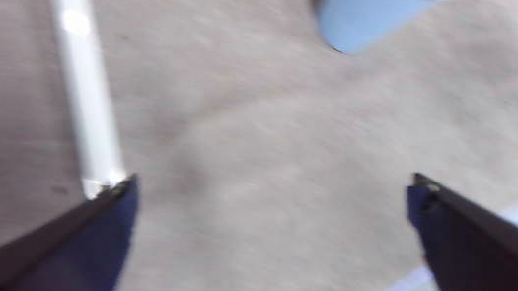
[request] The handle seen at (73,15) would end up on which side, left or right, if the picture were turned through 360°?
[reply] Left.
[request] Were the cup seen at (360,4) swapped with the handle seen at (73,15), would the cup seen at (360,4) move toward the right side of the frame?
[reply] No.
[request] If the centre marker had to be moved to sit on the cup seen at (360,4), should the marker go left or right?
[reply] Right.
